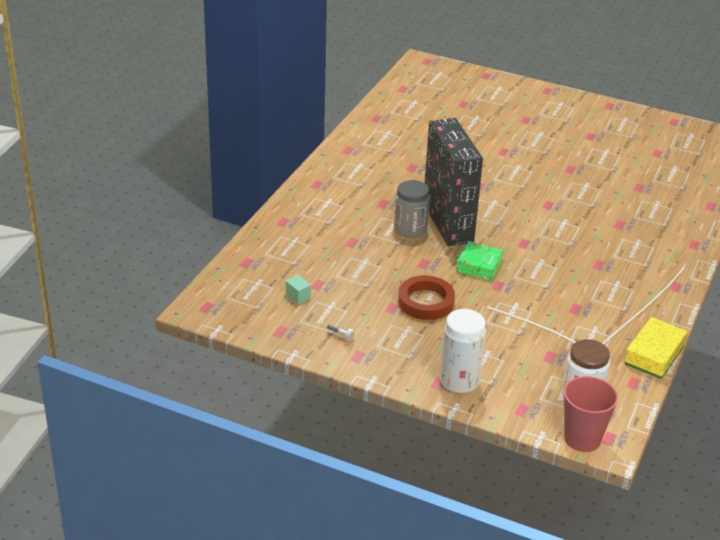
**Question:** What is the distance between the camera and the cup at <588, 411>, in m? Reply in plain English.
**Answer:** The camera is separated from the cup at <588, 411> by 2.17 m.

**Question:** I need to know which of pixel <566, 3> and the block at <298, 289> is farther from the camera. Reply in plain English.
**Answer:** Out of pixel <566, 3> and the block at <298, 289>, the one further from the camera is pixel <566, 3>.

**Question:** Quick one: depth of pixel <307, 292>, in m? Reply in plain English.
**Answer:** The estimated depth of pixel <307, 292> from the camera is 2.54 m.

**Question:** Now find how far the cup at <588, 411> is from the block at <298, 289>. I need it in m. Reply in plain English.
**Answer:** The distance separating the block at <298, 289> and the cup at <588, 411> is roughly 0.64 m.

